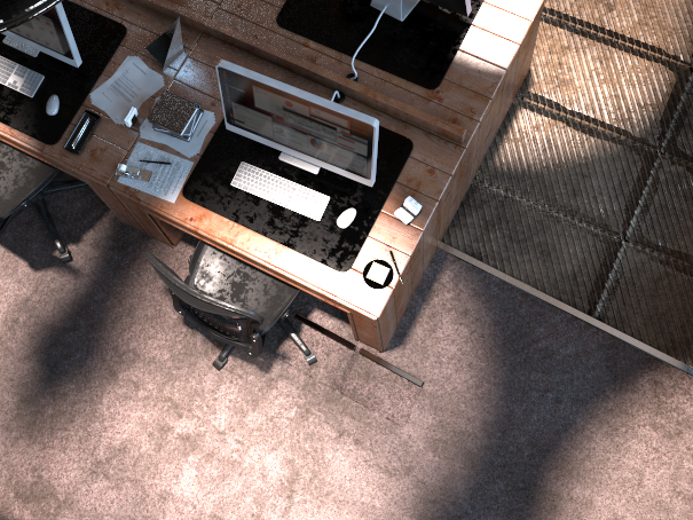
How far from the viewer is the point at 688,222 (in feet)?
16.7

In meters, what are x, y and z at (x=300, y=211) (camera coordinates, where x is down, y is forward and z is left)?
(-0.21, 4.45, 0.20)

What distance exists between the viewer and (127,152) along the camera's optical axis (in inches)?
181

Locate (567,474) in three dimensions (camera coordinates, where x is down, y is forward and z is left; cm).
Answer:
(99, 479, -103)

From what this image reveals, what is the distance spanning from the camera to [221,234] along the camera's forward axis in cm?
446

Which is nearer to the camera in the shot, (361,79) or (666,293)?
(361,79)

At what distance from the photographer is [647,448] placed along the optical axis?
480 centimetres

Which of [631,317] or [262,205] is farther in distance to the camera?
[631,317]

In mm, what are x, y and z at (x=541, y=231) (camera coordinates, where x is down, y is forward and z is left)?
(-143, 5139, -982)

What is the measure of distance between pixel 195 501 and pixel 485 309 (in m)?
1.67

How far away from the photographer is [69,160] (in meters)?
4.62

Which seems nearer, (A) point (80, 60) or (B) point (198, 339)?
(A) point (80, 60)

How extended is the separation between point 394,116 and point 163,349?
166 cm

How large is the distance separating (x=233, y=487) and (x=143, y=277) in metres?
1.15

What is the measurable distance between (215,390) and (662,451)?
2137mm

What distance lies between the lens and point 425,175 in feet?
14.7

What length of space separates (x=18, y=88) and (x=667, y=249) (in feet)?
10.6

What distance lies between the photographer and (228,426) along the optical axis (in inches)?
195

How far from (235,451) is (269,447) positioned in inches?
6.5

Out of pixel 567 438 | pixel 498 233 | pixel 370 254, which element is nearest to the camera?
pixel 370 254

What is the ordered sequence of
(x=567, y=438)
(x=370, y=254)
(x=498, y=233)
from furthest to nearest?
(x=498, y=233) → (x=567, y=438) → (x=370, y=254)

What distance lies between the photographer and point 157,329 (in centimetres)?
512

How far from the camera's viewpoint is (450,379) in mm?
4949
